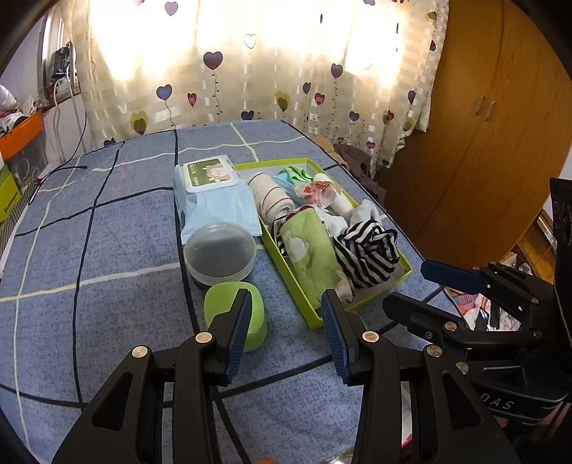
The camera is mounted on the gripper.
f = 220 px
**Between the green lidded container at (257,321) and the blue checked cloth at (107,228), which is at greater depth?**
blue checked cloth

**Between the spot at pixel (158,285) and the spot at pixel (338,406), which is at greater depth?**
spot at pixel (158,285)

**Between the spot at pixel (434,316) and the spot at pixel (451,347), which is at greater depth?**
spot at pixel (434,316)

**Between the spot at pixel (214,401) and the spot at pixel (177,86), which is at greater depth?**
spot at pixel (177,86)

